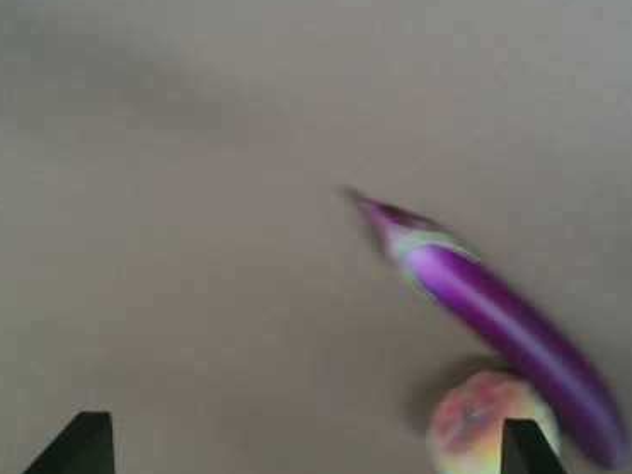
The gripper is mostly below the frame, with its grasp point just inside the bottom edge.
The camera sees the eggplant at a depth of 39.2 centimetres.
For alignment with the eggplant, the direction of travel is right.
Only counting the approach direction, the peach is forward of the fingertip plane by 23.7 centimetres.
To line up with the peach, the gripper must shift right.
